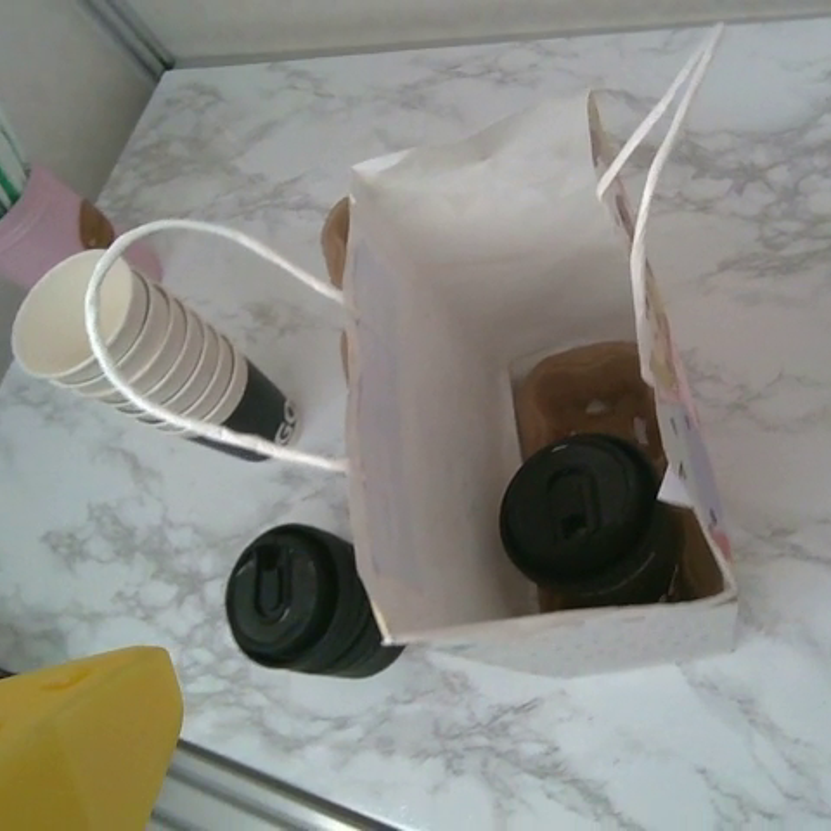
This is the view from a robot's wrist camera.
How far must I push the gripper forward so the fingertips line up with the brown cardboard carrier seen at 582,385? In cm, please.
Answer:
39.3 cm
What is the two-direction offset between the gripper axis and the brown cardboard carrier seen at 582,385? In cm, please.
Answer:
4.9 cm right / 11.1 cm down
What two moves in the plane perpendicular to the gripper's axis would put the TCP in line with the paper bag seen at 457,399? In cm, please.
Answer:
3.2 cm left / 7.6 cm down
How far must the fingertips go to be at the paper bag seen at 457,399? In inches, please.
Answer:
11.6 in
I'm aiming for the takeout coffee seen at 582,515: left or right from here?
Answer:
Right
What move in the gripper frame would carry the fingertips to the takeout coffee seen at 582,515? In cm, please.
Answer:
3.3 cm right / 11.0 cm down / 21.7 cm forward
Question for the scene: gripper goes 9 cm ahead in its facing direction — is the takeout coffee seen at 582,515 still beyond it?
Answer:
Yes
